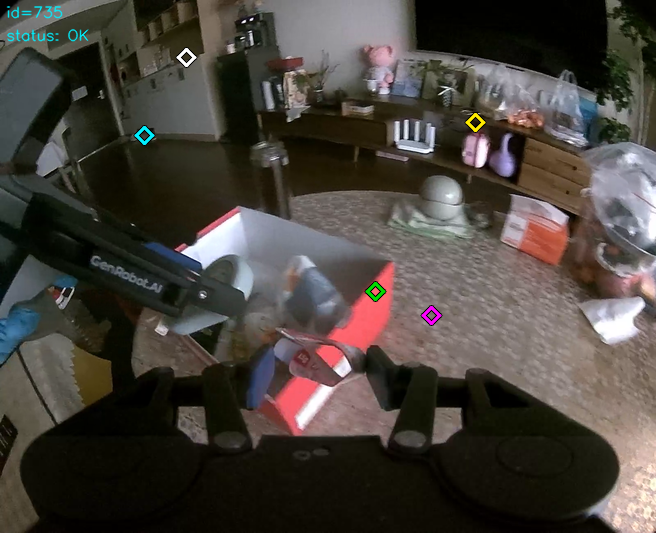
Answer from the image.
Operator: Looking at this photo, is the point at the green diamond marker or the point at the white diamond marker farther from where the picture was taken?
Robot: The point at the white diamond marker.
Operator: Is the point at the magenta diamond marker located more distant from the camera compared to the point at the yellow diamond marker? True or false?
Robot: False.
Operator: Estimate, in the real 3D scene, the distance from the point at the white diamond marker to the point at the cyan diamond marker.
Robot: 156 cm.
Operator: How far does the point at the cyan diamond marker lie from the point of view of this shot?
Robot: 356 cm.
